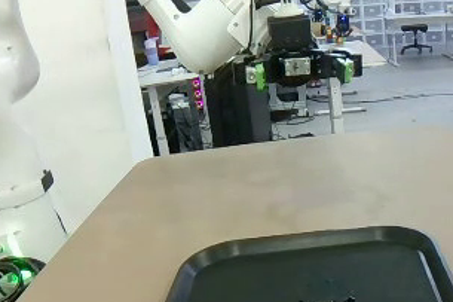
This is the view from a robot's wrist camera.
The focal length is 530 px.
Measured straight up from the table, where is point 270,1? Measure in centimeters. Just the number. 26.2
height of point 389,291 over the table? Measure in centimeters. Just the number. 0.0
